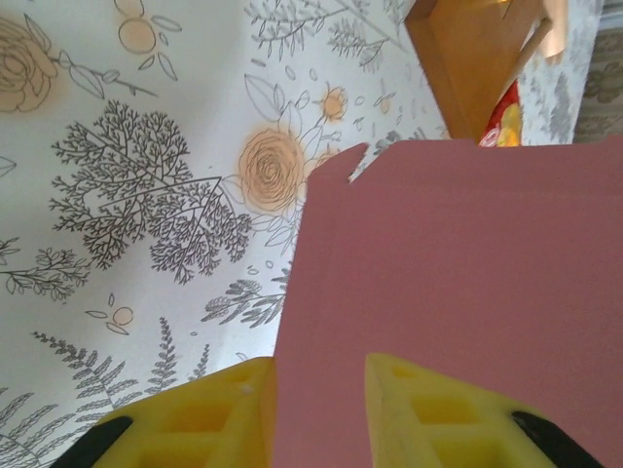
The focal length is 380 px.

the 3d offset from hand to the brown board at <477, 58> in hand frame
right by 11.9 cm, up by 6.7 cm, forward by 24.1 cm
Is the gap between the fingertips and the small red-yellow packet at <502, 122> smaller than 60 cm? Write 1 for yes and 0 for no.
1
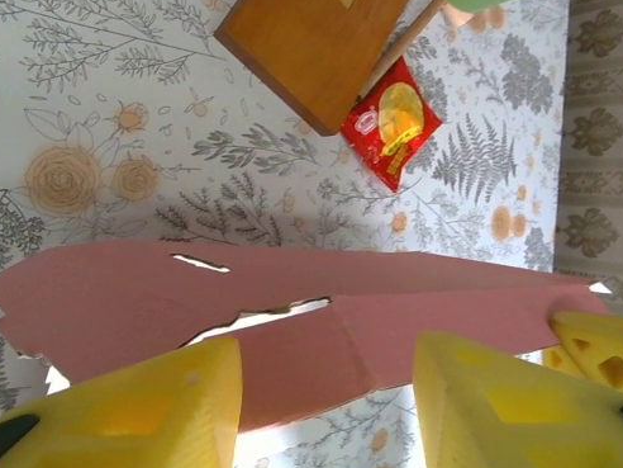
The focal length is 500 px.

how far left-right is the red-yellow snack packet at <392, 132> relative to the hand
right by 6.1 cm
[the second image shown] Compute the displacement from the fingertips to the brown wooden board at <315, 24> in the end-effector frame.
left by 0.6 cm, up by 1.1 cm, forward by 32.4 cm
